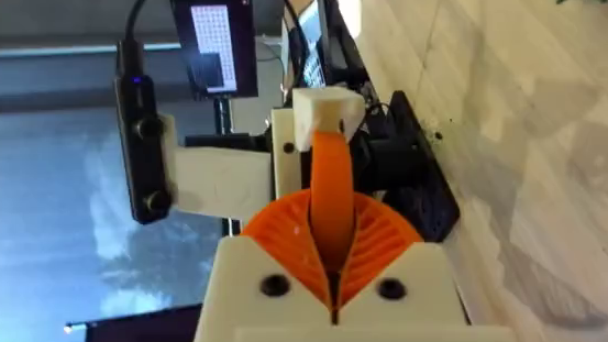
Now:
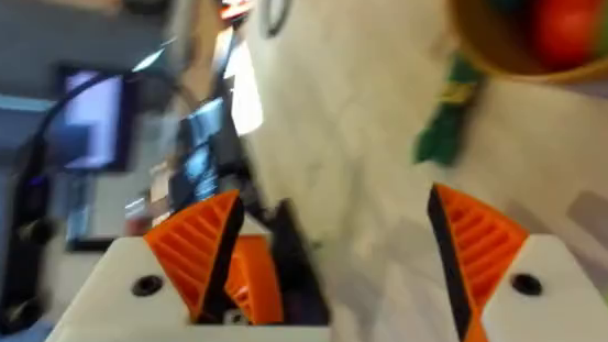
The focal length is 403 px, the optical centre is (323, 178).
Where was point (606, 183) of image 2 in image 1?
out of view
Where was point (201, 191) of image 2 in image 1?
hidden
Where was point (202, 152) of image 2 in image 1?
[311, 59]
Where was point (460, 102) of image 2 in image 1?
out of view
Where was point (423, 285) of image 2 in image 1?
[574, 161]
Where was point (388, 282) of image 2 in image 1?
[526, 164]
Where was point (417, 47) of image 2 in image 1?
out of view
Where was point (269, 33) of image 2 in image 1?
out of view
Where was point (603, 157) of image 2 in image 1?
out of view
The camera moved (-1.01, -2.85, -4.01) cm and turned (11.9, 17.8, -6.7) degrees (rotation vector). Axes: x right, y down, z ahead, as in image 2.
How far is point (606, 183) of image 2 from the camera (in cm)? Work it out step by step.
Same point in image 1: out of view, so can't triangulate
Depth by eye ~ 23.0 cm
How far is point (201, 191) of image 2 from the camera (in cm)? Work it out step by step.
Same point in image 1: hidden, so can't triangulate
Depth by eye ~ 89.9 cm
